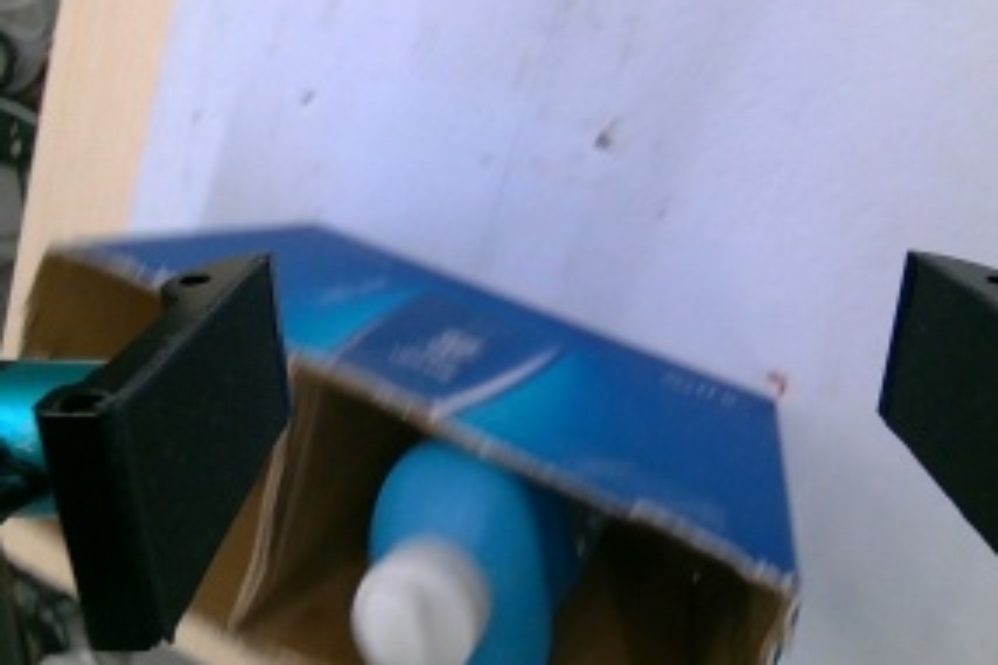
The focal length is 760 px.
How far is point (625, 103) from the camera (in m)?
0.348
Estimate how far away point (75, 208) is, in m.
0.462
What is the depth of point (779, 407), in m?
0.346
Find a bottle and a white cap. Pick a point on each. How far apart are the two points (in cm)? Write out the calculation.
Bottle: at (474, 544), depth ≈ 20.2 cm
White cap: at (421, 600), depth ≈ 18.6 cm
Offset in the image plane ≈ 1.4 cm
Depth offset = 20.2 - 18.6 = 1.6 cm
Straight-line distance = √(offset in the image plane² + depth offset²) = √(1.4² + 1.6²) = 2.1 cm
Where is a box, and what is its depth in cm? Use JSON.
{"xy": [421, 355], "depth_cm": 25.4}
